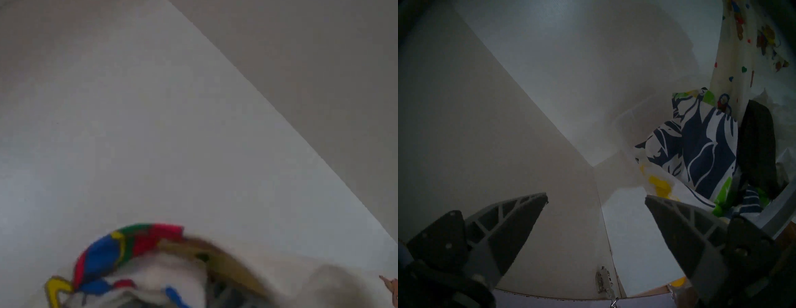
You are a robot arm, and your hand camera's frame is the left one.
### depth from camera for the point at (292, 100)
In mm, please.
approximately 596 mm

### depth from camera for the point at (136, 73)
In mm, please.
approximately 528 mm

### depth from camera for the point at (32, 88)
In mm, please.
approximately 451 mm

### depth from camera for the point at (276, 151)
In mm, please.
approximately 600 mm

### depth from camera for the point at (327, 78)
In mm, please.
approximately 527 mm

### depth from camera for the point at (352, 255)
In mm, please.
approximately 602 mm

